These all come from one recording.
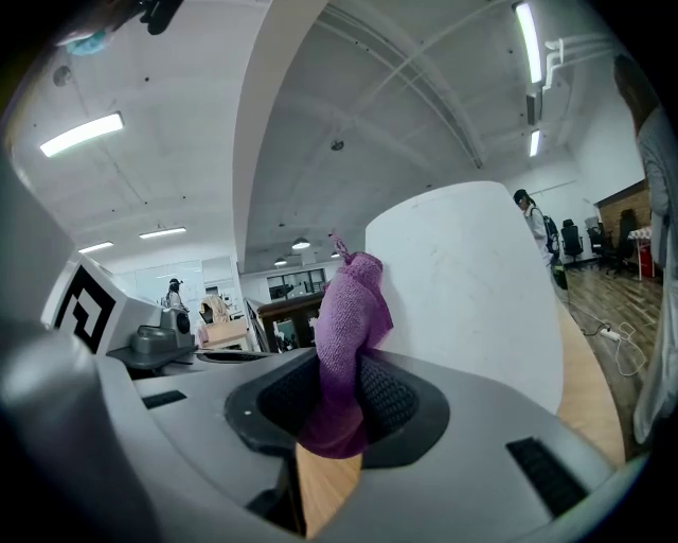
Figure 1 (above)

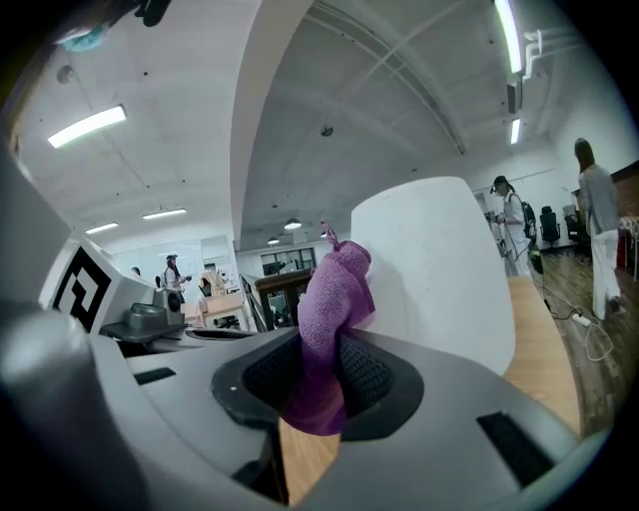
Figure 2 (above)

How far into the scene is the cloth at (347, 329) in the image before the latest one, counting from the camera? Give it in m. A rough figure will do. 0.1
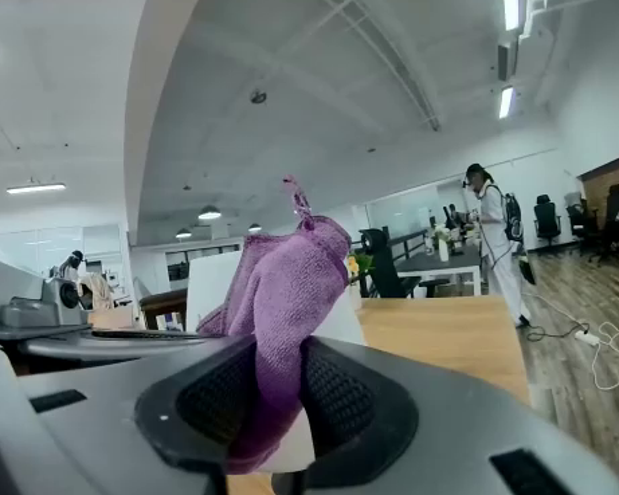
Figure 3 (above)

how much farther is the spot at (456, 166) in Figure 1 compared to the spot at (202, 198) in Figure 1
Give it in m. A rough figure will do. 0.5
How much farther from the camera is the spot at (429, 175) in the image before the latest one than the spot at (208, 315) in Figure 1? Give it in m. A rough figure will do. 2.1
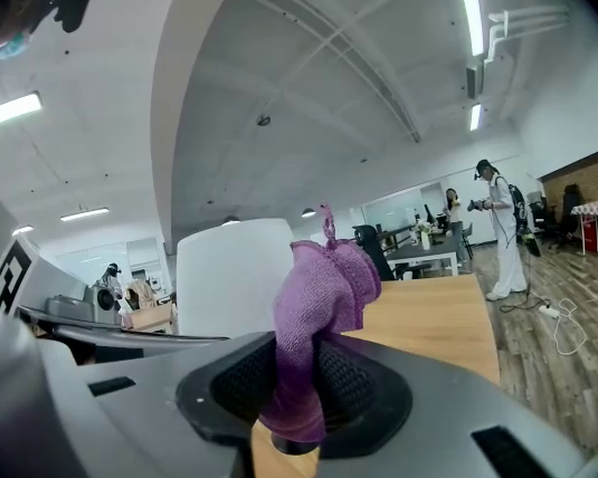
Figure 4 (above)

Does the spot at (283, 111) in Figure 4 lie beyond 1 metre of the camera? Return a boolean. true
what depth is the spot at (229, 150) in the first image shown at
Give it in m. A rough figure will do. 2.2
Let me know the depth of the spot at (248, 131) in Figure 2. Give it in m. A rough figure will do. 1.0
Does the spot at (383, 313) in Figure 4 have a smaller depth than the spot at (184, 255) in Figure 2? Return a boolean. true
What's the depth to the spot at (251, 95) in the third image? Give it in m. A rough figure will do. 2.0
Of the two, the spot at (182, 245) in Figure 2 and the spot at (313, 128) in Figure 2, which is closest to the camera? spot at (313, 128) in Figure 2
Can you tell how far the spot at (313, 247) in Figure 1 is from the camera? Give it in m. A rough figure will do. 7.4
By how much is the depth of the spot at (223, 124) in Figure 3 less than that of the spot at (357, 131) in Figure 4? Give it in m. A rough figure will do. 0.7
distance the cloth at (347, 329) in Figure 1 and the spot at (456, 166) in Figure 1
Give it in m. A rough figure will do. 6.2
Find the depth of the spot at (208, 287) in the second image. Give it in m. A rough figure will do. 2.5
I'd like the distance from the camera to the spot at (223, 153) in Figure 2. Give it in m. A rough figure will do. 2.7
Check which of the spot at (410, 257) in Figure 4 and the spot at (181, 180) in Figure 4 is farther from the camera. spot at (181, 180) in Figure 4
